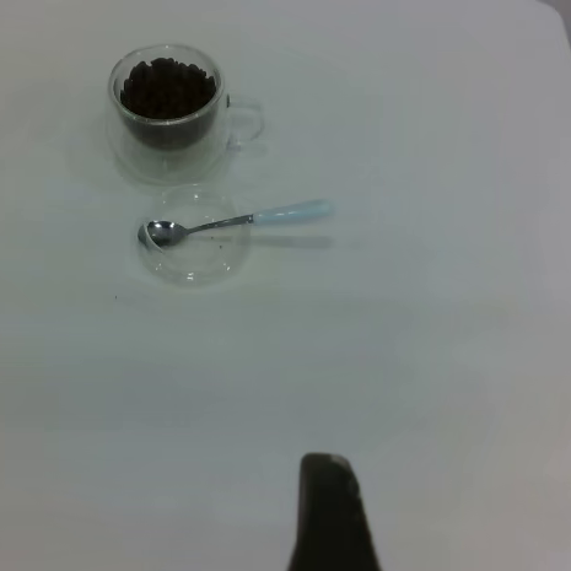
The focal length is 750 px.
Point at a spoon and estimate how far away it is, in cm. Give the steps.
Pixel: (167, 233)
Endpoints: (138, 236), (329, 212)
Span in pixels = √((329 − 138)² + (236 − 212)²) = 193 px
Physical span ≈ 15.0 cm
Distance = focal length × physical span ÷ span in pixels = 750 × 15.0 ÷ 193 = 58.3 cm
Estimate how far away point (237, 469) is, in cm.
47.8
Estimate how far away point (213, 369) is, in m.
0.516
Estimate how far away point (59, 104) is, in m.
0.655
